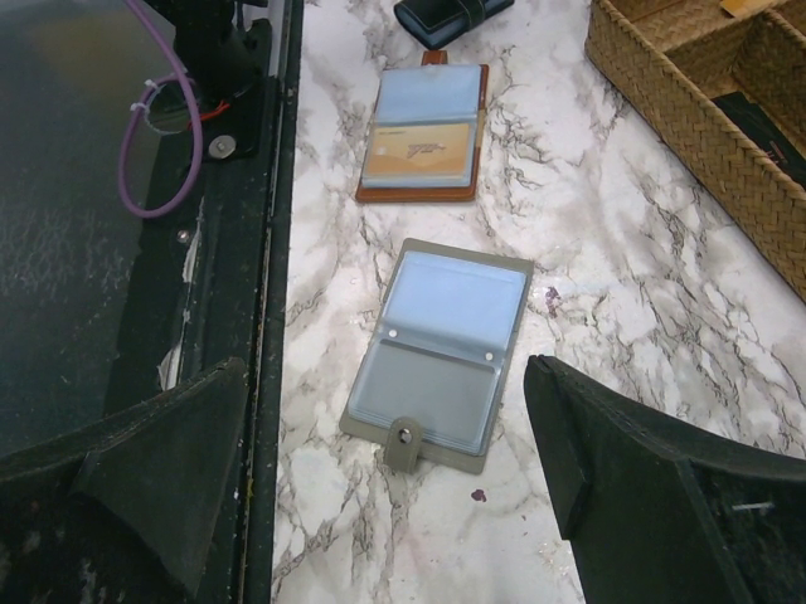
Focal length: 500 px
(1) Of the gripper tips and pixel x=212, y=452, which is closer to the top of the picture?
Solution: The gripper tips.
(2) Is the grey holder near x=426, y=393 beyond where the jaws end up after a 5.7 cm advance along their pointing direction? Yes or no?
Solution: Yes.
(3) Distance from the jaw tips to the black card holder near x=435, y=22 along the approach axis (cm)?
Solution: 44.2 cm.
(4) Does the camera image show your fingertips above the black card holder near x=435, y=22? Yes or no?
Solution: No.
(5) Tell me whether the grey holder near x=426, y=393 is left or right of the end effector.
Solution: Right.
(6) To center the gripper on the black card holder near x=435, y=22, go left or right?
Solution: Right.
